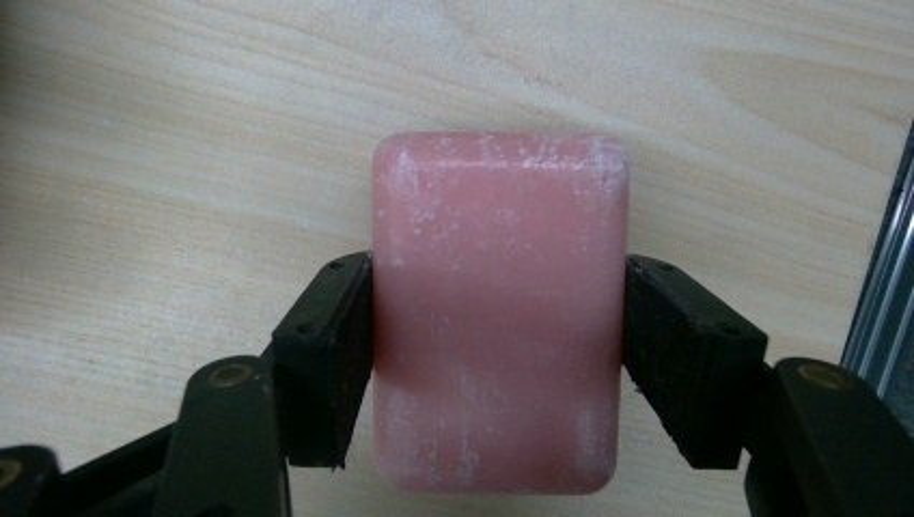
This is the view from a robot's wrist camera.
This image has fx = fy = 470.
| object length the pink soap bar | 6 cm |
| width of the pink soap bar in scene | 4 cm |
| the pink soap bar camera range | 8 cm |
